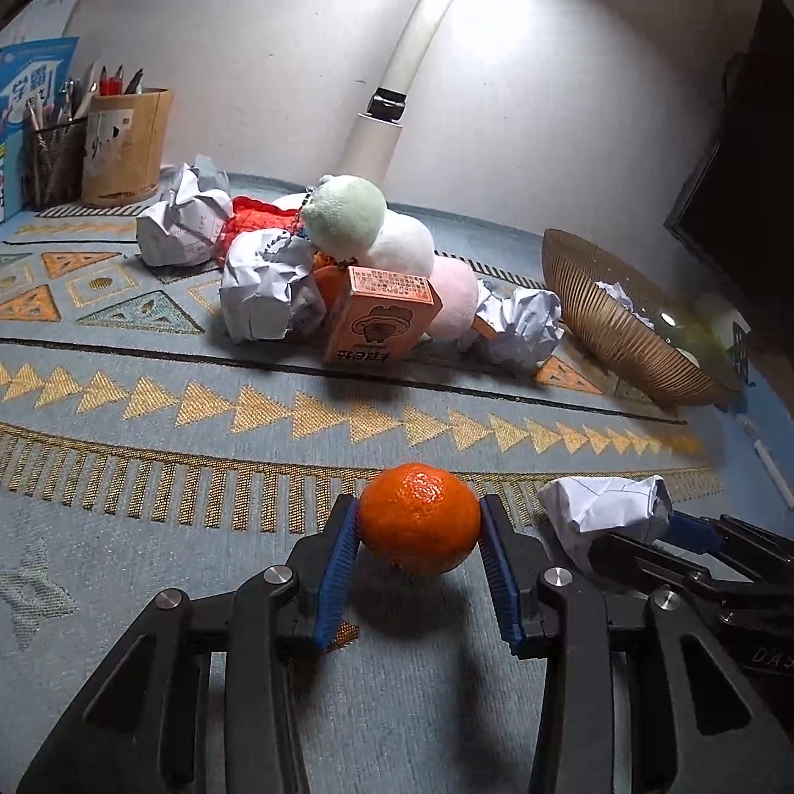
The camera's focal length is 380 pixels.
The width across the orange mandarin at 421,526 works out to 1.5 in.
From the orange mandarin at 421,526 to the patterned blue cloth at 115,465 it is 4.7 in.
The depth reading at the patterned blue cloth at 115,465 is 4.3 in.
